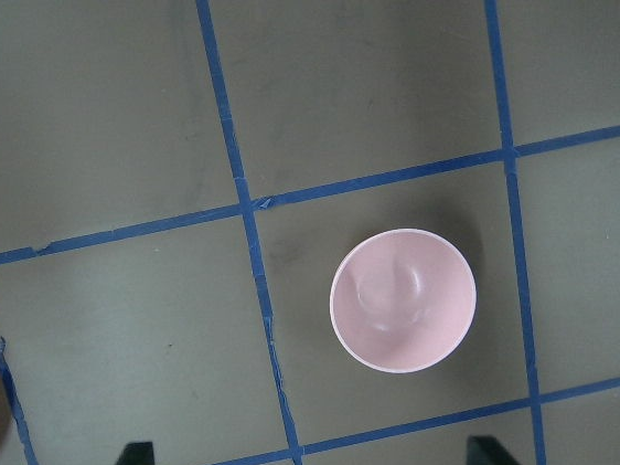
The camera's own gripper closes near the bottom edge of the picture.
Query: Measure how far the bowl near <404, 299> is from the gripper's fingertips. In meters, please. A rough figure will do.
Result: roughly 0.32 m
